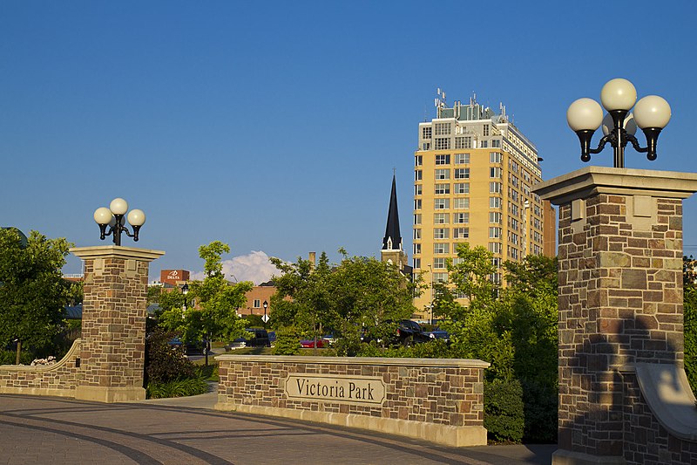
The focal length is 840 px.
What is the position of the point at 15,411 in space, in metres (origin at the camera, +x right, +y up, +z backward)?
(-7.52, -4.03, -18.86)

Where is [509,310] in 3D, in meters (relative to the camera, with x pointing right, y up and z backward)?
(3.95, -1.91, -20.56)

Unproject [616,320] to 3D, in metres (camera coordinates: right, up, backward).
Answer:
(3.51, -1.15, -10.96)

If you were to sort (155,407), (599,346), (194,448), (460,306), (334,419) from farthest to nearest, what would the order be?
(460,306)
(155,407)
(334,419)
(194,448)
(599,346)

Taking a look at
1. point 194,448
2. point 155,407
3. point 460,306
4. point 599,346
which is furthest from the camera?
point 460,306

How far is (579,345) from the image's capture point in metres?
11.3

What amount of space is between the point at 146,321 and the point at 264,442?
11637 millimetres

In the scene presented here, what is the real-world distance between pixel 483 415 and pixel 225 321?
841 inches

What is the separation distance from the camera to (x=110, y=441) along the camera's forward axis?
14.0 m

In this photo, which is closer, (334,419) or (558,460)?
(558,460)

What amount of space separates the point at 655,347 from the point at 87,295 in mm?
16433

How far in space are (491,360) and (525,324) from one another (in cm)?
121

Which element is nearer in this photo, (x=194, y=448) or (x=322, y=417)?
(x=194, y=448)

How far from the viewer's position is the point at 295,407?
59.8 ft

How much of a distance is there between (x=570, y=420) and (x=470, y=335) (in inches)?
339

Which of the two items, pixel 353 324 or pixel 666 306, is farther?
pixel 353 324

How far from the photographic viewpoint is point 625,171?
10969 mm

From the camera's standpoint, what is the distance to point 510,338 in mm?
19016

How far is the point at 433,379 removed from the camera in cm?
1505

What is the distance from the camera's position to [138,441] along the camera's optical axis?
1400 cm

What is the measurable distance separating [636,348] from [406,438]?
5506 mm

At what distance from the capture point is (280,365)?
736 inches

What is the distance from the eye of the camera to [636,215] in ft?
36.7
